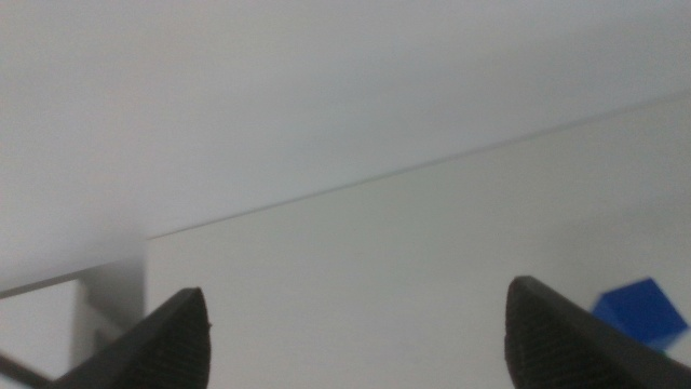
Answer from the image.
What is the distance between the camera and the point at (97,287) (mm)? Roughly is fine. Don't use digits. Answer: Seven hundred seventy-two millimetres
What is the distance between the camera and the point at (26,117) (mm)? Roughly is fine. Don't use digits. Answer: Five hundred five millimetres
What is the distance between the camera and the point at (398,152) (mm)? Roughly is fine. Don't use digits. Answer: Six hundred ninety-six millimetres
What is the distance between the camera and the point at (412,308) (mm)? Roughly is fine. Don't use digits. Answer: Five hundred ninety-eight millimetres
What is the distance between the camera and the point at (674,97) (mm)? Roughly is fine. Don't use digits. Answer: Seven hundred fifty-seven millimetres
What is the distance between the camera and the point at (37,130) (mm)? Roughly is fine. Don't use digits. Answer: Five hundred twenty millimetres
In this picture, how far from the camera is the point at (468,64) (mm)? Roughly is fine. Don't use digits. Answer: Six hundred seven millimetres
